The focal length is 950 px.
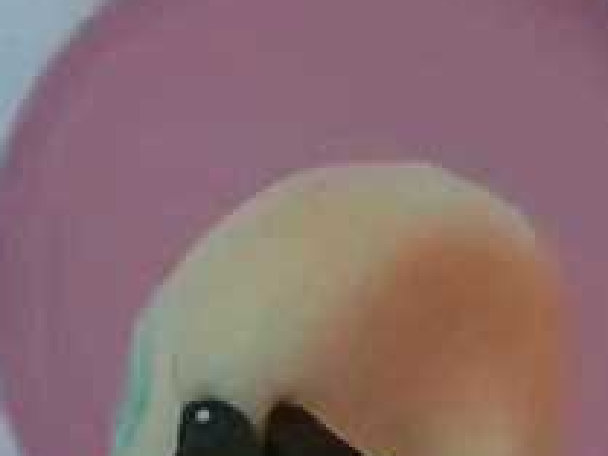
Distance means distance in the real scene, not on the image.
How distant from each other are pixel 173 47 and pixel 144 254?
0.196ft

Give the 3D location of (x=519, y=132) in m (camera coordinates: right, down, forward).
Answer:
(0.055, -0.025, 0.260)

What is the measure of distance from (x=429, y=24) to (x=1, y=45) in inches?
5.22

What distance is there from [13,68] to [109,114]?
0.145ft

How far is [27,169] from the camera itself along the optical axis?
27.5cm

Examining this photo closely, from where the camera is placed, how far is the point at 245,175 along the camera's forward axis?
0.27 meters

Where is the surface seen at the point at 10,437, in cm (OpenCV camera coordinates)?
(-9.4, 6.7, 28.9)

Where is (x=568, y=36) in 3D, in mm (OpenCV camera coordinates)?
(65, -48, 253)

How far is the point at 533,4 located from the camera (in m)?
0.26

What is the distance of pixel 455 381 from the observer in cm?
14.6

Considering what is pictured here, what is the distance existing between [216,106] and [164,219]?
0.04 metres

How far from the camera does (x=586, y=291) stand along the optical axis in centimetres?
25.3

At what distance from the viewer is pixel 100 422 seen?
0.874 feet

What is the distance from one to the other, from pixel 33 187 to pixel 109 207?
24 mm

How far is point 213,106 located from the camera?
273 millimetres

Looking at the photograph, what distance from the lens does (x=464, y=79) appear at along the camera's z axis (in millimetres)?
263

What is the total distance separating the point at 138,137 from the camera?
27.3 centimetres
